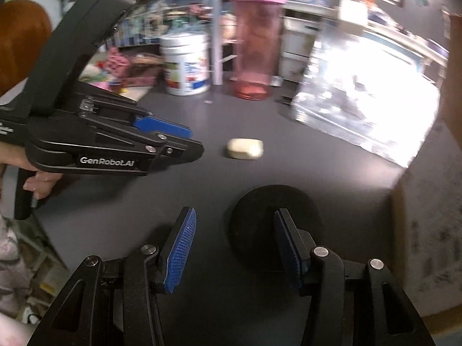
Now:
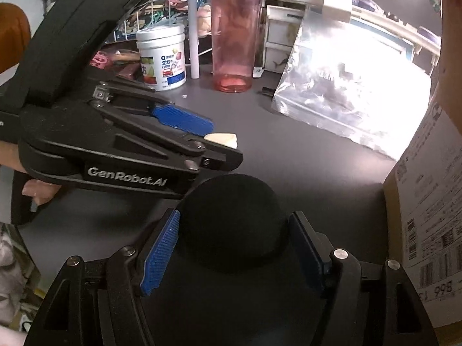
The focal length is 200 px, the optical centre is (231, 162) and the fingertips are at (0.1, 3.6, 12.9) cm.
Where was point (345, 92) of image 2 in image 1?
[357, 103]
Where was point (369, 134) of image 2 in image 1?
[380, 143]
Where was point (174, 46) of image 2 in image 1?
[197, 54]
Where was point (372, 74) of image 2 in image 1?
[384, 86]
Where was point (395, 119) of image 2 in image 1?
[403, 129]
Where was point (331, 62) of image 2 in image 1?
[345, 74]
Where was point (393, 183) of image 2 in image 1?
[399, 188]
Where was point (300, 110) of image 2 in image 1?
[316, 119]
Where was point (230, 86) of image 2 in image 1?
[251, 94]
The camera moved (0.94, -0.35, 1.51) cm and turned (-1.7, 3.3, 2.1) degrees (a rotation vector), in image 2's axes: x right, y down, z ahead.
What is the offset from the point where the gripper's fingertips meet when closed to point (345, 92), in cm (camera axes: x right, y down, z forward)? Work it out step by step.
Same point in image 1: (357, 103)
Lens distortion: too large to triangulate
Depth by eye ≈ 20.9 cm
Right of the camera ≈ 14.3 cm
Down from the camera ≈ -8.7 cm
Offset = (right, down, depth) − fingertips = (14.3, -8.7, 20.9) − (0.1, 3.6, 12.9) = (14.2, -12.3, 8.0) cm
Between the fingers? no
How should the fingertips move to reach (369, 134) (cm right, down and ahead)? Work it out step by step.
Same point in image 1: (380, 143)
Lens distortion: too large to triangulate
Depth by eye ≈ 19.4 cm
Right of the camera ≈ 16.4 cm
Down from the camera ≈ -3.4 cm
Offset = (right, down, depth) − fingertips = (16.4, -3.4, 19.4) − (0.1, 3.6, 12.9) = (16.3, -7.0, 6.5) cm
Between the fingers? no
